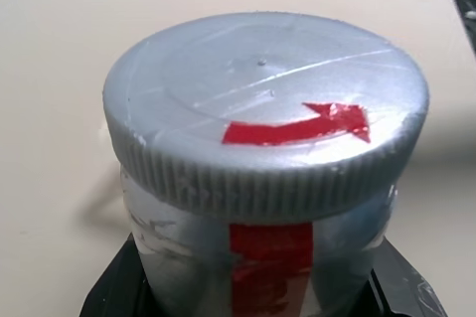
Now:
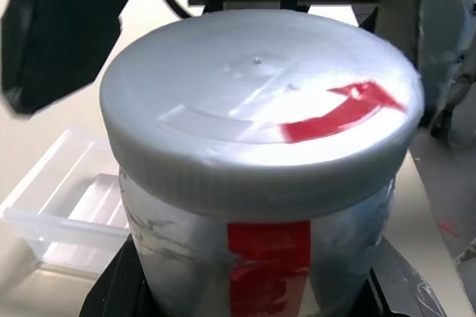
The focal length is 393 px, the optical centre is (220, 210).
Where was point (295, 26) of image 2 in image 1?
moved
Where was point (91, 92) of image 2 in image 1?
hidden
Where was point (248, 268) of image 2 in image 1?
on the gripper
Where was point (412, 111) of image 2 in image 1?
on the gripper
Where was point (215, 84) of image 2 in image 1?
moved
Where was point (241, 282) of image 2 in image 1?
on the gripper
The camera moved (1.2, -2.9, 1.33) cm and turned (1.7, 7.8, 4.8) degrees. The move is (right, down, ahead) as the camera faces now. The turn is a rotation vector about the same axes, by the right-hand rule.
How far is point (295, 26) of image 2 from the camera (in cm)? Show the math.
Match in image 1: it moved, so can't triangulate
Depth ≈ 7.9 cm
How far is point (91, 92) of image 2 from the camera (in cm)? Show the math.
Match in image 1: hidden, so can't triangulate
Depth ≈ 37.8 cm
